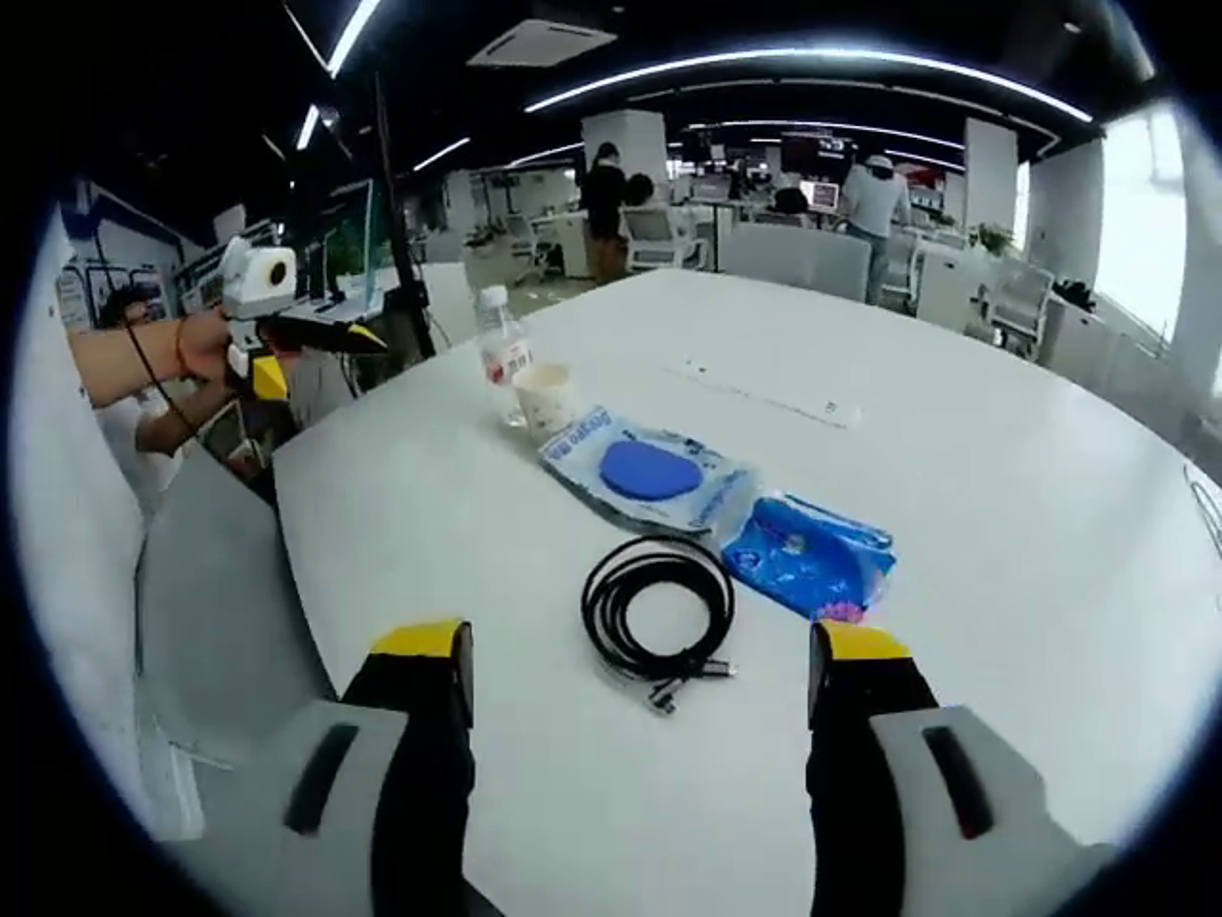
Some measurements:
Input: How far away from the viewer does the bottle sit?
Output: Approximately 43.0 cm.
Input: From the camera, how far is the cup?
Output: Approximately 44.8 cm.
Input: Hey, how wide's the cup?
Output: Approximately 5.8 cm.
